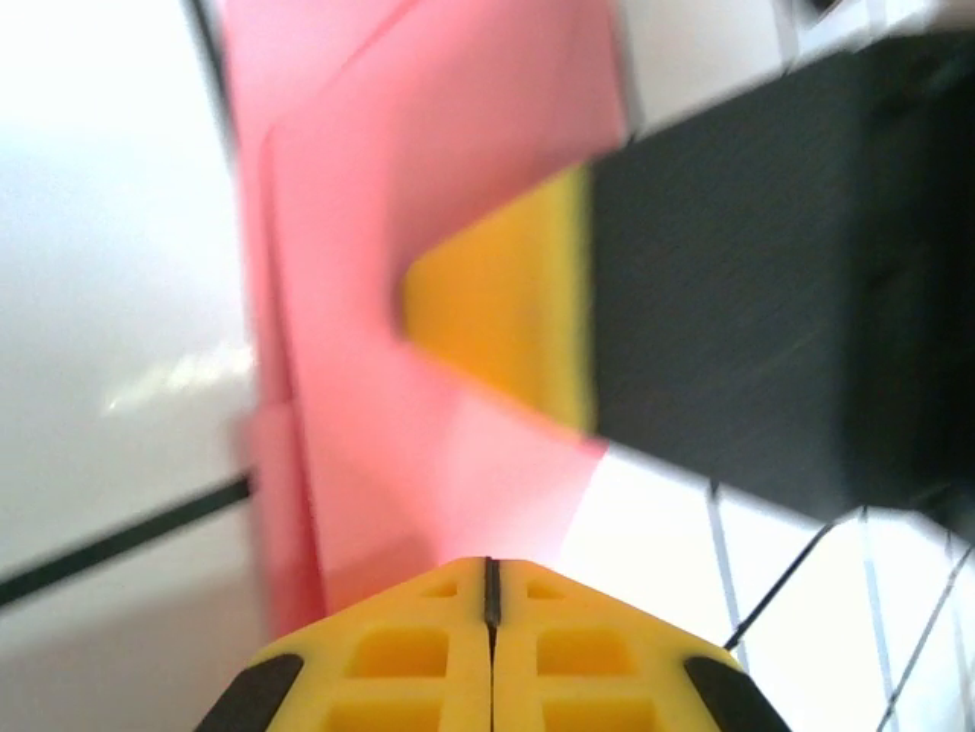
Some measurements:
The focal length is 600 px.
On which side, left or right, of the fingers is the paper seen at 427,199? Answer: left
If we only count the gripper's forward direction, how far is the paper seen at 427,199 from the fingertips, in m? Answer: 0.044 m
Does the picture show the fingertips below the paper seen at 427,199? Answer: yes
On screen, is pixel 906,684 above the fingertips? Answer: no
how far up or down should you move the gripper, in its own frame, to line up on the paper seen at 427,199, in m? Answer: up: 0.051 m
